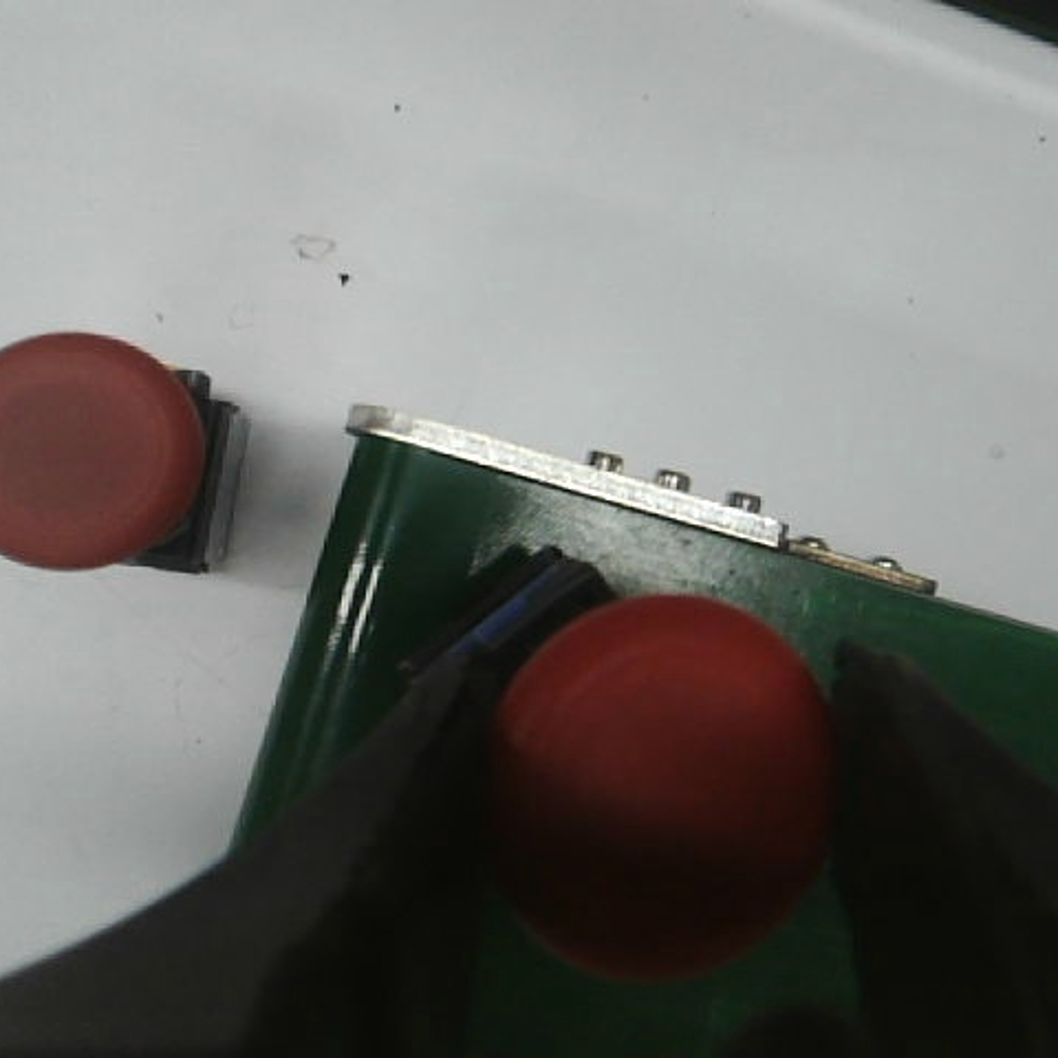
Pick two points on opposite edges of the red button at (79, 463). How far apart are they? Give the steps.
Real size ≈ 3.8 cm
Edges: (79, 333), (79, 567)
Apparent size = 567 − 333 = 234 px
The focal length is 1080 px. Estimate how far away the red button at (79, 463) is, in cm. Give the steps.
Distance = focal length × real size ÷ apparent size = 1080 × 3.8 ÷ 234 = 17.5 cm
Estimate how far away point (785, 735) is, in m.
0.116
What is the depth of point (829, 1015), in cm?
18.6
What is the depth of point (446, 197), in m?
0.264
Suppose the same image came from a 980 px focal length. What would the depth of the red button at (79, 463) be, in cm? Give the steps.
Distance = focal length × real size ÷ apparent size = 980 × 3.8 ÷ 234 = 15.9 cm
